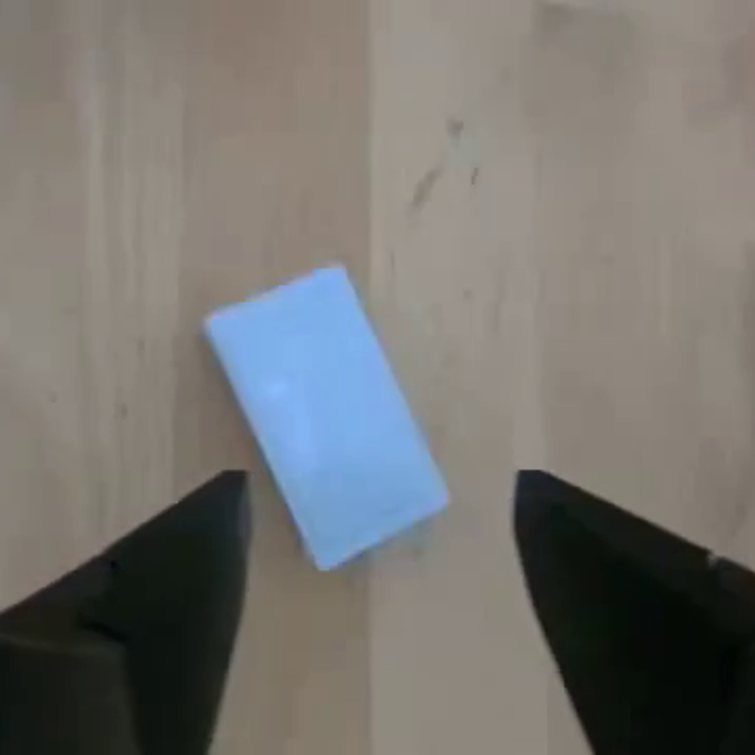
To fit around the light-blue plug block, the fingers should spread 3 centimetres.
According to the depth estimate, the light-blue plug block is 15 centimetres from the camera.
